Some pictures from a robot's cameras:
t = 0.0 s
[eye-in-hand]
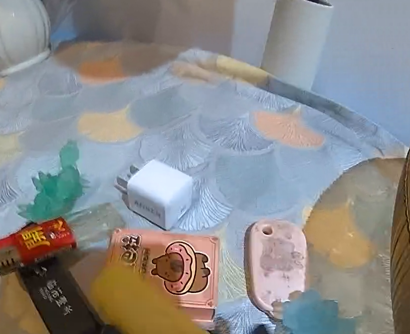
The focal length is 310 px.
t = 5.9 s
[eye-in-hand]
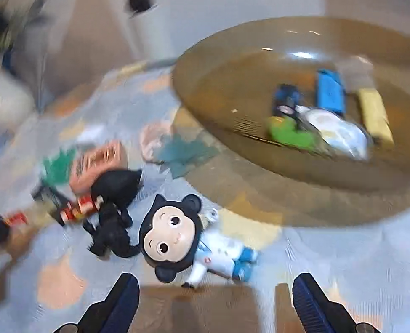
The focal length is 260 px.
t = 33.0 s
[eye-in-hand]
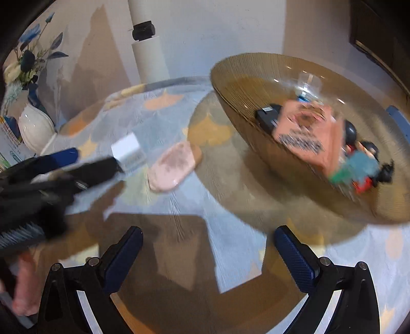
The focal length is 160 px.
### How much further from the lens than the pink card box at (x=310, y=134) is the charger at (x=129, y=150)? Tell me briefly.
Roughly 5.4 cm.

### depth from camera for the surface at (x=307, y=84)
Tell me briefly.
17.0 cm.

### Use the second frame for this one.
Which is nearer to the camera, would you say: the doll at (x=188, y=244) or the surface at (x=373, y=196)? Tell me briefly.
I'd say the doll at (x=188, y=244).

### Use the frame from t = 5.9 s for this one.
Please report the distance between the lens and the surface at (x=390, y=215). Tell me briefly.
14.1 cm, roughly.

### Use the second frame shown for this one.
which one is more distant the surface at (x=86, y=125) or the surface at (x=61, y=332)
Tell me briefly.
The farther one is the surface at (x=86, y=125).

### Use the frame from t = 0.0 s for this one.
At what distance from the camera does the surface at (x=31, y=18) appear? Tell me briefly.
It's about 29.8 cm away.

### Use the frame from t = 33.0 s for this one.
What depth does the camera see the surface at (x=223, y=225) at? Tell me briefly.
Close to 11.4 cm.

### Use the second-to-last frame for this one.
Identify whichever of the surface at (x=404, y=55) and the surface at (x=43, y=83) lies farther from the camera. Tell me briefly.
The surface at (x=43, y=83), by depth.

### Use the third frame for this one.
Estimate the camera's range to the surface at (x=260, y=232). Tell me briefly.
Roughly 10.8 cm.

